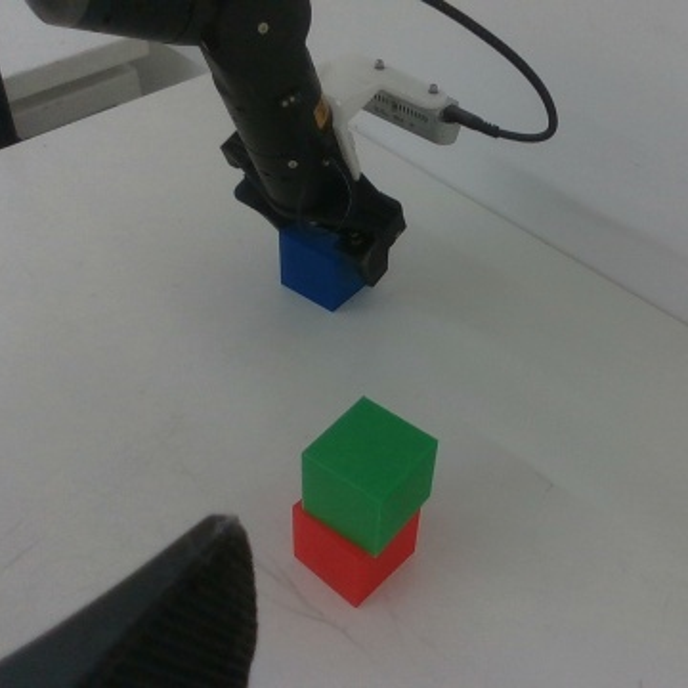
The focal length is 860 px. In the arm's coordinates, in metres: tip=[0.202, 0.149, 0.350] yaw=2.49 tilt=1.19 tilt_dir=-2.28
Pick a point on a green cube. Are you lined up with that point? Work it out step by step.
Green cube: pixel (369, 469)
Going straight down, the gripper lands: below the picture
Gap right in the picture ≈ -0.025 m
Gap up in the picture ≈ 0.206 m
Picture right, in the arm's axes = (cos(yaw), sin(yaw)) = (cos(2.49), sin(2.49)) = (-0.795, 0.606)
Picture up, in the arm's axes = (-sin(yaw), cos(yaw)) = (-0.606, -0.795)
Move = gap right × picture right + gap up × picture up = -0.025 × (-0.795, 0.606) + 0.206 × (-0.606, -0.795) = (-0.105, -0.179) m
New position = tip + move = (0.202, 0.149) + (-0.105, -0.179) = (0.097, -0.030) m
Length of the move = √((-0.105)² + (-0.179)²) = 0.208 m
Lined up (within 0.02 m)? 0.208 ≥ 0.02, so no
